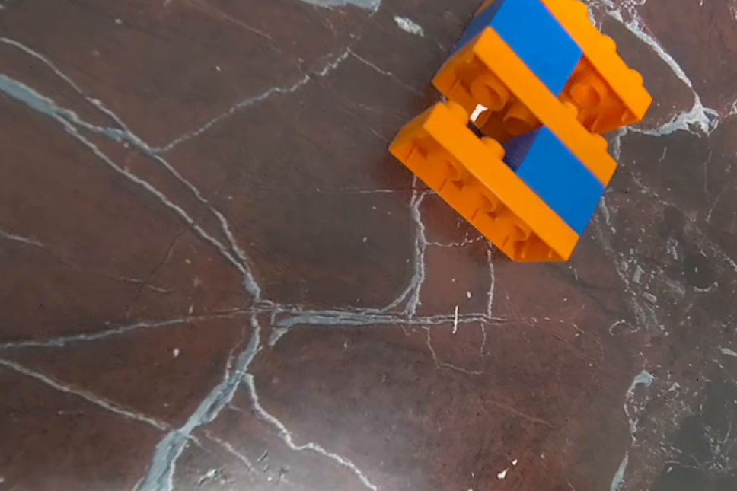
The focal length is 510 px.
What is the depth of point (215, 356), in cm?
15.5
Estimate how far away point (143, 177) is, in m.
0.148
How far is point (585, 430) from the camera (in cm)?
21.1
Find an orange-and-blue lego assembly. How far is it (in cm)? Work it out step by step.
Position in the image: (543, 109)
Edges: (448, 57), (616, 166)
Size in the image = √((616 − 448)² + (166 − 57)²) = 200 px
Physical size ≈ 6.7 cm
Depth = focal length × physical size ÷ size in the image = 510 × 6.7 ÷ 200 = 17.1 cm
